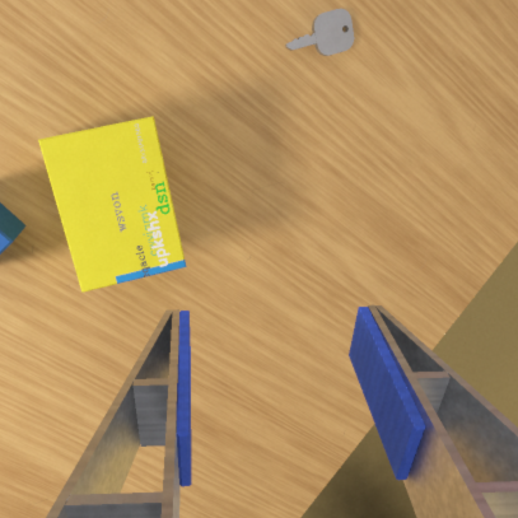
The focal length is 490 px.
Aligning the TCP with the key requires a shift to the right.
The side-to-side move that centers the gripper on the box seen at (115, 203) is 5.7 centimeters left.
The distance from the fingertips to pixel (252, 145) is 21.4 centimeters.
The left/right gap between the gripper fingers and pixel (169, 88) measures 3.1 centimeters left.
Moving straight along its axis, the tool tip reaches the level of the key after 23.4 centimeters.
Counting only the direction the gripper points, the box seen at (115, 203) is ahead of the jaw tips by 13.4 centimeters.
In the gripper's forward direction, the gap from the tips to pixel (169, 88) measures 21.3 centimeters.
